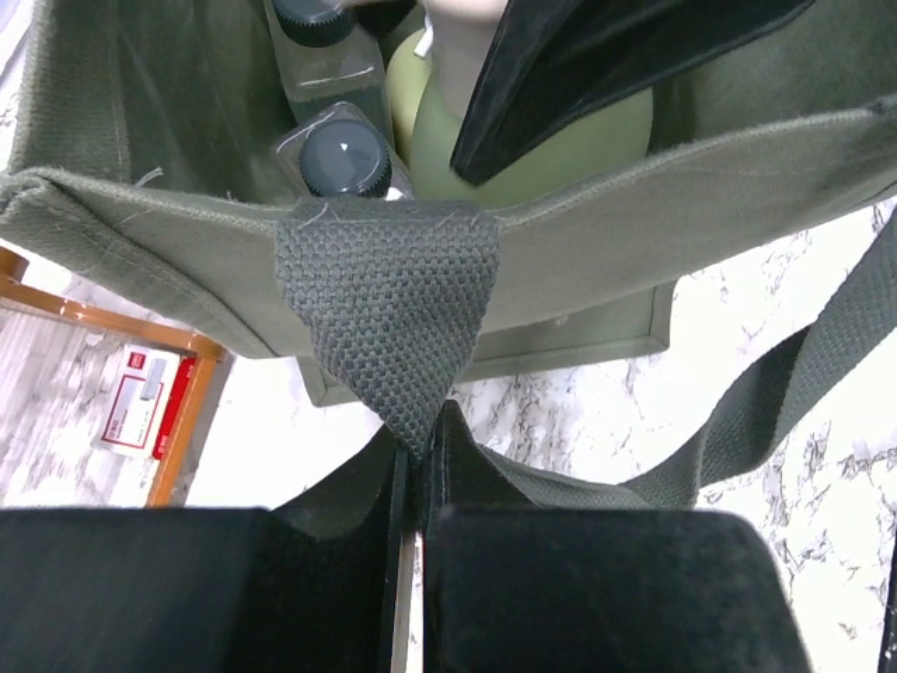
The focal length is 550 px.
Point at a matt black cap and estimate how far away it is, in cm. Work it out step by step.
Location: (344, 154)
Opposite edges: (299, 158), (388, 158)
Apparent size = 388 − 299 = 89 px
Actual size ≈ 3.5 cm
Distance = focal length × actual size ÷ apparent size = 550 × 3.5 ÷ 89 = 21.6 cm
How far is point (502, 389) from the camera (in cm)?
37.7
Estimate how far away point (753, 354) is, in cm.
38.8
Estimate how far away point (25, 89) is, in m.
0.096
